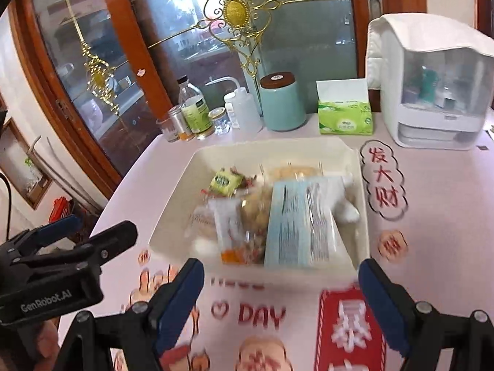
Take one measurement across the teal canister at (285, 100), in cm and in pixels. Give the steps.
Real size ≈ 10.7 cm
Opposite edges: (260, 107), (302, 96)
Apparent size = sqrt((302 - 260)^2 + (107 - 96)^2) = 43 px
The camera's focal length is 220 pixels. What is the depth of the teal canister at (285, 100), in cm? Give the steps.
Depth = focal length * real size / apparent size = 220 * 10.7 / 43 = 54.7 cm
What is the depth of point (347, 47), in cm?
47.4
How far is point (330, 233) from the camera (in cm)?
26.1
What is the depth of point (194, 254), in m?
0.378
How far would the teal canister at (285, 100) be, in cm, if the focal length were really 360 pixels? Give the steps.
Depth = focal length * real size / apparent size = 360 * 10.7 / 43 = 89.6 cm
